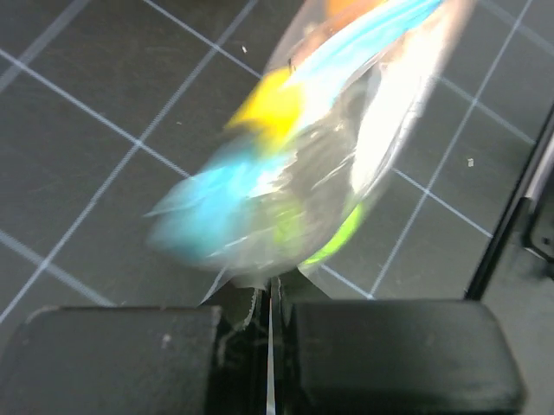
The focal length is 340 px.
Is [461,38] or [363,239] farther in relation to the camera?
[461,38]

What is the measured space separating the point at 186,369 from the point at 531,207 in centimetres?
36.2

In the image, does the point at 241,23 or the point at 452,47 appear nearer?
the point at 241,23

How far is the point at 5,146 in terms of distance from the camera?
24.4 cm

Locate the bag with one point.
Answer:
[346,138]

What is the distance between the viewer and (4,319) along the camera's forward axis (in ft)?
0.744

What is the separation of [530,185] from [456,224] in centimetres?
8.6

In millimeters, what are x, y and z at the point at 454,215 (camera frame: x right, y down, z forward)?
(153, 5, 293)

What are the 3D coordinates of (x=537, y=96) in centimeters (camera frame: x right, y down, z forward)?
(25.3, -11.0, 32.7)

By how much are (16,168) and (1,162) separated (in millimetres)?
10

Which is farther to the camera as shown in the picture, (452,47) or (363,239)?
(452,47)

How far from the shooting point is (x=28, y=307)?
230 mm

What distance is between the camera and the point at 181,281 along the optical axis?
0.815 ft

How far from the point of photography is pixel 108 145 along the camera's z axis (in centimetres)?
25.6

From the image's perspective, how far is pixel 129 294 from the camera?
9.51 inches

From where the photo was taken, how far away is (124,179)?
25.4cm

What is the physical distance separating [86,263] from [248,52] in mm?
210

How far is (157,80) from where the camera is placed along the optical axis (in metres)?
0.270
